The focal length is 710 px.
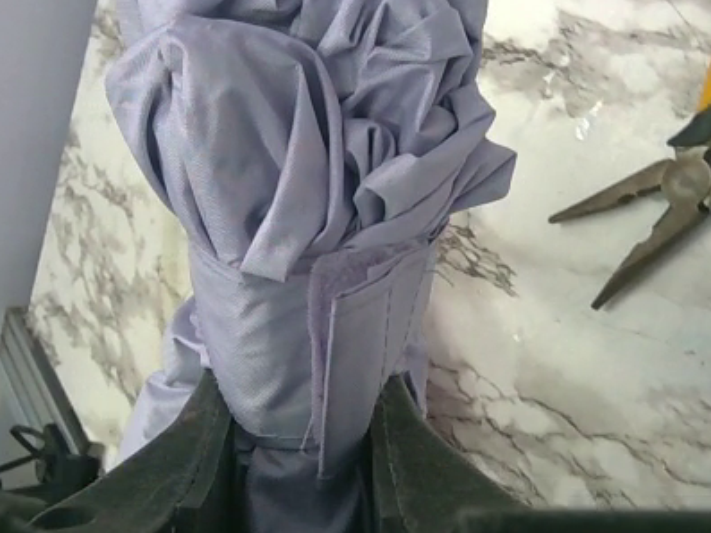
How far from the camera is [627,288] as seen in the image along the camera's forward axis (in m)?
0.280

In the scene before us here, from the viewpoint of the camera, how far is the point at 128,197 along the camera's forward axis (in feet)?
2.021

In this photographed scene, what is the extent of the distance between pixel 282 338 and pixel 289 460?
0.020m

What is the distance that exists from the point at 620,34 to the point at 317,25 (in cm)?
22.8

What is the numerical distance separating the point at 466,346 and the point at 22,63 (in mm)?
602

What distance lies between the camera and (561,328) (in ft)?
0.989

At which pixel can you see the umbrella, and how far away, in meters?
[303, 86], 0.092 meters

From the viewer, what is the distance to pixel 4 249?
31.83 inches

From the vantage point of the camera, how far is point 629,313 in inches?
11.00

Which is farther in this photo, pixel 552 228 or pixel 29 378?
pixel 29 378

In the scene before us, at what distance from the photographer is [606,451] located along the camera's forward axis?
11.19 inches

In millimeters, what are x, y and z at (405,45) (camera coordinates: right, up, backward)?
(7, 31, -100)

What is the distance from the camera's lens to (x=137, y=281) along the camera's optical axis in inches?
23.52

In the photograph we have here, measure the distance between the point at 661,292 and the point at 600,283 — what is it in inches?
1.01

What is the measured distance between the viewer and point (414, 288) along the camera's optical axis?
108 millimetres

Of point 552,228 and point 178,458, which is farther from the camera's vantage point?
point 552,228

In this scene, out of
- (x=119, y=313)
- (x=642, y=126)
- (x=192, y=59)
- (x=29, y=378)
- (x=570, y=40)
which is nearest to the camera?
(x=192, y=59)

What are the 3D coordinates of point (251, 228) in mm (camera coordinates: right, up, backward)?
(-14, 5, -95)
